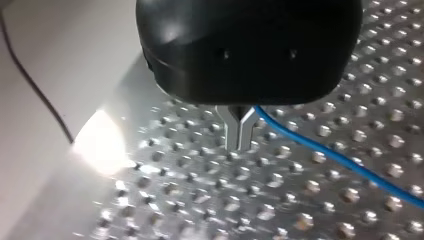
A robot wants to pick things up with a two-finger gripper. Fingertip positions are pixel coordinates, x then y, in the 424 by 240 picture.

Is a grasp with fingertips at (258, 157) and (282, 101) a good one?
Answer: Yes

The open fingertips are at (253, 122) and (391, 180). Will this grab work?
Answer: Yes

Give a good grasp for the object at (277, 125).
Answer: [[258, 122], [382, 184]]

